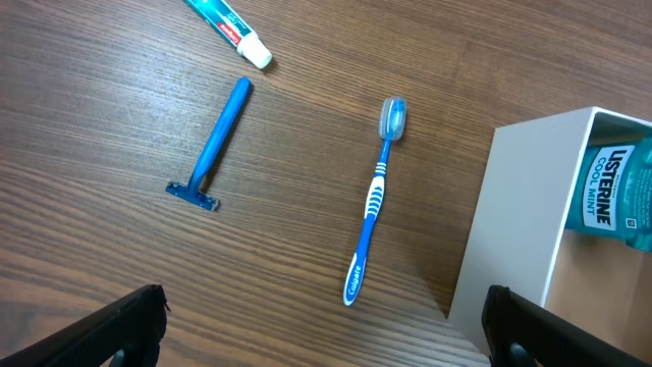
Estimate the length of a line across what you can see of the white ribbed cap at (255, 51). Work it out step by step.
Real size ≈ 2.7 cm
Edge pixels: (242, 38), (267, 63)
Size in pixels = √((267 - 242)² + (63 - 38)²) = 35 px
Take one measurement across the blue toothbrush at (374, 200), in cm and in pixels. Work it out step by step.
Real size ≈ 17.9 cm
Edge pixels: (353, 301), (397, 97)
Size in pixels = √((397 - 353)² + (301 - 97)²) = 209 px
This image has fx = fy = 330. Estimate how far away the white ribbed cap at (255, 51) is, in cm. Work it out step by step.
Depth = focal length × real size / size in pixels = 330 × 2.7 / 35 = 25.5 cm
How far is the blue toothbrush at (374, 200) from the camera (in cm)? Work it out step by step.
Depth = focal length × real size / size in pixels = 330 × 17.9 / 209 = 28.3 cm
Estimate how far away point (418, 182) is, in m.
0.300
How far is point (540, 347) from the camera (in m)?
0.071
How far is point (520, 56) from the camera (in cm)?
30.7
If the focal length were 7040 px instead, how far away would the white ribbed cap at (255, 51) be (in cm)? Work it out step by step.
Depth = focal length × real size / size in pixels = 7040 × 2.7 / 35 = 543.1 cm
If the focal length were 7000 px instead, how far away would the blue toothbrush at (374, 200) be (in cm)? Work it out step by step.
Depth = focal length × real size / size in pixels = 7000 × 17.9 / 209 = 599.5 cm
